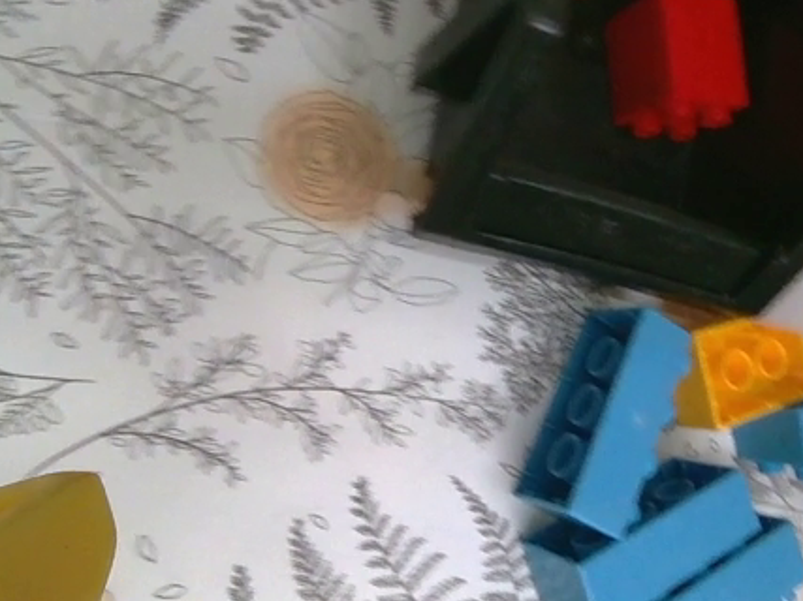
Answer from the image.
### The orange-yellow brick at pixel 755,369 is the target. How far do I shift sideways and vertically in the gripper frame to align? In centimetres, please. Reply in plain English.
To line the gripper up with the orange-yellow brick at pixel 755,369 in its own frame, it should move 10 cm to the right and 7 cm down.

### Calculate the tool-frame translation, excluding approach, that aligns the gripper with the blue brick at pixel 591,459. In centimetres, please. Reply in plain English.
In the tool frame, pointing the fingers straight at the blue brick at pixel 591,459 calls for a shift of 3 cm to the right and 7 cm down.

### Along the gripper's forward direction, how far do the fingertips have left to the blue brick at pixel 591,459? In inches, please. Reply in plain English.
Projected onto the approach axis, the distance from the fingertips to the blue brick at pixel 591,459 comes to 3 in.

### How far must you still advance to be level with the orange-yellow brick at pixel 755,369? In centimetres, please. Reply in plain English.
In the gripper's forward direction, the gap from the tips to the orange-yellow brick at pixel 755,369 measures 13 cm.

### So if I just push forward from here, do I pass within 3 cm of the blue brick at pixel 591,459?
no

